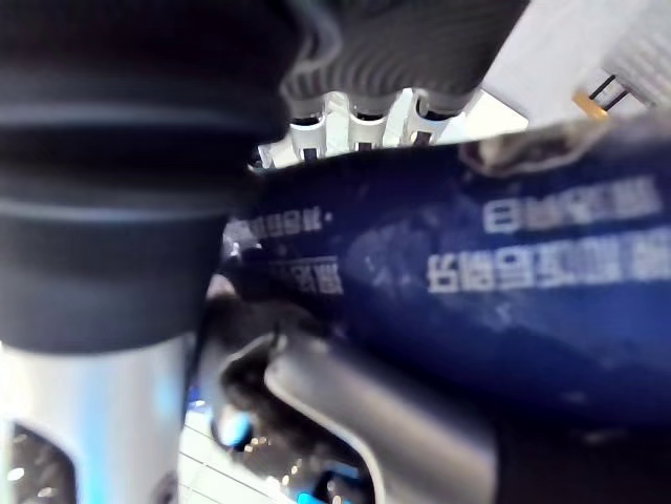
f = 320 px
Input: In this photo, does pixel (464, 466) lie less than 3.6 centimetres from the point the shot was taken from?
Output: no
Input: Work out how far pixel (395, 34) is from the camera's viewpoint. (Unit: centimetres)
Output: about 8.3 centimetres
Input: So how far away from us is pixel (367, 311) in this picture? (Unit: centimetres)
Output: about 9.0 centimetres
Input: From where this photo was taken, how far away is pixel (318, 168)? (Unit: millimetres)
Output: about 97 millimetres
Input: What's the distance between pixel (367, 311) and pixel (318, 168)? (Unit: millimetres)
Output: about 45 millimetres
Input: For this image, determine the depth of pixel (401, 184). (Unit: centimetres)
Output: about 8.7 centimetres
